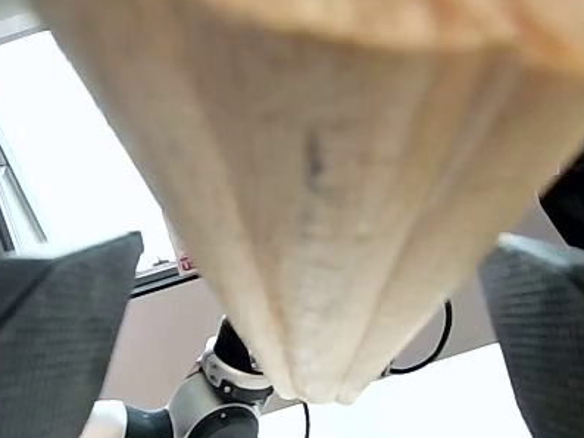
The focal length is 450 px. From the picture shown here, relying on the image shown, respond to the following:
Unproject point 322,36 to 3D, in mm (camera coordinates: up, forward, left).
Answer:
(21, 52, -4)

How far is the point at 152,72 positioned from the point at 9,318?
1.49 inches

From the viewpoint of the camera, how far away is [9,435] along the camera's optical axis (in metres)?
0.060

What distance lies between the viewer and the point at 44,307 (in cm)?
6.6

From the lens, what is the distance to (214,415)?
0.361 m

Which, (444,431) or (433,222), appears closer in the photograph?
(433,222)

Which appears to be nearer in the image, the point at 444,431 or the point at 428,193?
the point at 428,193

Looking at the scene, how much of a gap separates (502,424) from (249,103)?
69.1 centimetres

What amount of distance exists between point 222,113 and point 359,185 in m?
0.022

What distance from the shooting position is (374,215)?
0.072 metres

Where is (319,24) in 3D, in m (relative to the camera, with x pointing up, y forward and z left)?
(0.023, 0.052, -0.003)

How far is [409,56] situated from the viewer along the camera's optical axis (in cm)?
5.3

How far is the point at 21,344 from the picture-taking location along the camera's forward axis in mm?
61

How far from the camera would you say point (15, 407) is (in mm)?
61

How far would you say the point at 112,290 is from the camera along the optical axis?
8.5 cm

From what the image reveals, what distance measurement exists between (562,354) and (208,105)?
2.56 inches

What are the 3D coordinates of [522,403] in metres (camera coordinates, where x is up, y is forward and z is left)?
(-0.035, 0.084, -0.044)

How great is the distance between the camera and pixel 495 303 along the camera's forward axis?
0.091 meters

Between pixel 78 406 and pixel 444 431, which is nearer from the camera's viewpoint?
pixel 78 406

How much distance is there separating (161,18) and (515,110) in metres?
0.048
